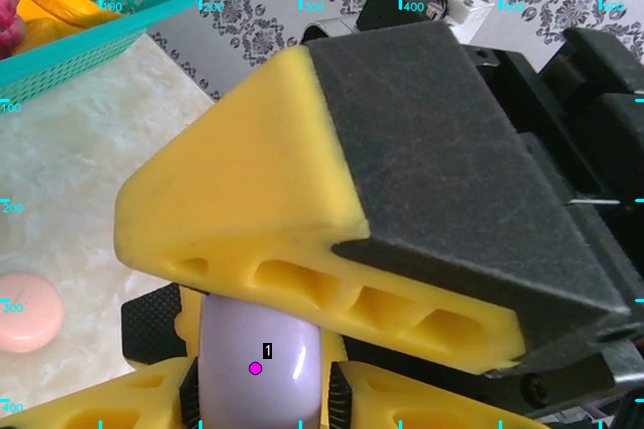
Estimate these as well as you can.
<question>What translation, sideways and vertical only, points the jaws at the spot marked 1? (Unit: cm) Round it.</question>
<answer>0 to the left, 2 up</answer>
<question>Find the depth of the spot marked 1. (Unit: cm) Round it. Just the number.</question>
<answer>7</answer>
